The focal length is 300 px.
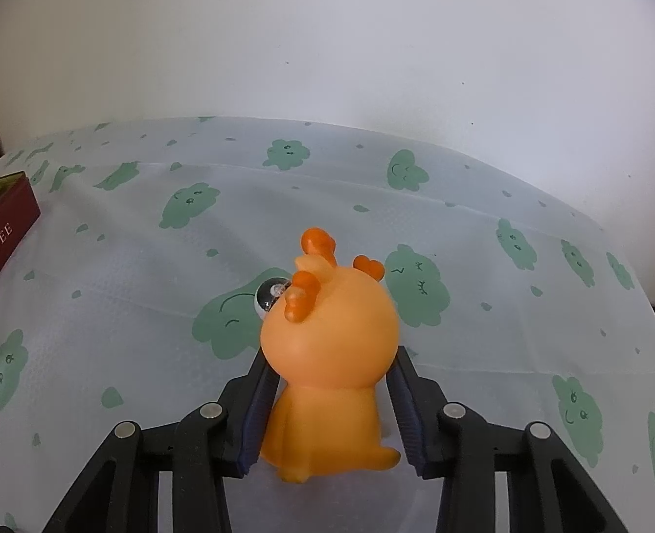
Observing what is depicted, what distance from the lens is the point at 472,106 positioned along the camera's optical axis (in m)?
0.283

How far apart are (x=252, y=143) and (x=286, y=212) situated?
0.135m

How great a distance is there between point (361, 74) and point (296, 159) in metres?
0.130

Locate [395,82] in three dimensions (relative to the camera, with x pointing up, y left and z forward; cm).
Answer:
(20.7, -7.5, 28.8)

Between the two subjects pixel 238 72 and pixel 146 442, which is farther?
pixel 238 72

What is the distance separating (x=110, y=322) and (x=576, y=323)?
0.318 m

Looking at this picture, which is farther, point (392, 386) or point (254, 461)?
point (392, 386)

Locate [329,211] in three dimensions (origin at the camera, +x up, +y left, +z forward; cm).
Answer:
(4.2, -0.2, 22.8)

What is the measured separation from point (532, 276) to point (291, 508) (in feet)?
0.757

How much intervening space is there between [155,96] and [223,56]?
0.426 ft

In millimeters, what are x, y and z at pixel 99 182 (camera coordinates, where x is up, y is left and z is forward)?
(89, 238, 241)

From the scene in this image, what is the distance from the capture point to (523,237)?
24.0 cm

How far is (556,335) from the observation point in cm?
16.2

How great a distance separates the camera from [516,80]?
24.5cm

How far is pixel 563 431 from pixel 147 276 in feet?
0.866

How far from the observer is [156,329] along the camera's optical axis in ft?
0.457

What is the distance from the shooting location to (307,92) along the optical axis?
0.315 meters

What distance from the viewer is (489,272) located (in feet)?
0.655

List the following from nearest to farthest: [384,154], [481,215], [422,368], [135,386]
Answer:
[135,386] < [422,368] < [481,215] < [384,154]

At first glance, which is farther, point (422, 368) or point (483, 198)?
point (483, 198)

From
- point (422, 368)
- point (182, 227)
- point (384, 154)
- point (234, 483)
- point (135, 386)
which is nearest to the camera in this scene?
point (234, 483)

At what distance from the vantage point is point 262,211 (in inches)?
8.69

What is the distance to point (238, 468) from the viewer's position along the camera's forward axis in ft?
0.199
